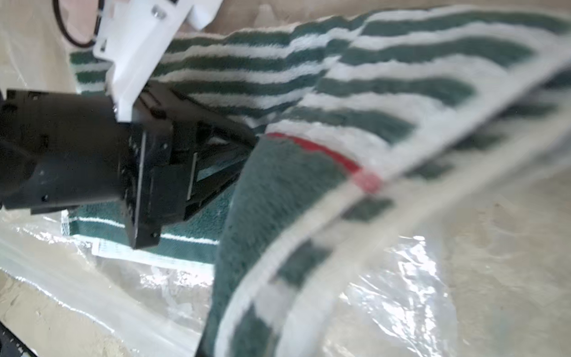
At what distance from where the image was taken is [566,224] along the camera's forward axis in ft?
0.69

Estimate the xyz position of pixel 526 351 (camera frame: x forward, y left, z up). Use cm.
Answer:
(21.8, -13.8, -9.3)

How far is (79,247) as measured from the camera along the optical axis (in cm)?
29.7

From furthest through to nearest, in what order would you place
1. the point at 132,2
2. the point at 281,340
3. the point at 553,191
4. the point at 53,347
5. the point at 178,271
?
the point at 53,347 > the point at 178,271 > the point at 553,191 > the point at 132,2 > the point at 281,340

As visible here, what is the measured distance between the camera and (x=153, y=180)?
0.441 ft

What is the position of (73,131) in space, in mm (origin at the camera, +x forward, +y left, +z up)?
(128, 100, 20)

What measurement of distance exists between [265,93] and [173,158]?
0.10m

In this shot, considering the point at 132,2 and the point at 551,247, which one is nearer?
the point at 132,2

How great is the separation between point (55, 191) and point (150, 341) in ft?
0.66

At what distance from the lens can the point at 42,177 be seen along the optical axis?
0.12 meters

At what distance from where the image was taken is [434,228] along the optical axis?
8.87 inches

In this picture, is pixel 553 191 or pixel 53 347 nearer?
pixel 553 191

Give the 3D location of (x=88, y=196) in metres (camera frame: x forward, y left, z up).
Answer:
(0.140, 0.098, -0.008)

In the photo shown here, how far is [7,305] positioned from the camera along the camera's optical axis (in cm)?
32.5

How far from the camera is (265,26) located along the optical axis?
0.799 ft

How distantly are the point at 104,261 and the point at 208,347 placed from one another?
272 mm

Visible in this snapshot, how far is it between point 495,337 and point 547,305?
3.3 cm

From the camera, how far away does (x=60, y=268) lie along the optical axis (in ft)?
1.00

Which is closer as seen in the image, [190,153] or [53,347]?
[190,153]

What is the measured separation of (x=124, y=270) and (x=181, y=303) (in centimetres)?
6.7

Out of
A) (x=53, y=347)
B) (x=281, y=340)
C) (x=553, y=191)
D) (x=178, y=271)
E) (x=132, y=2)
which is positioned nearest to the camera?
(x=281, y=340)

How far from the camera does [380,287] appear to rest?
0.23 m

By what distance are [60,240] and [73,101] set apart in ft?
0.79
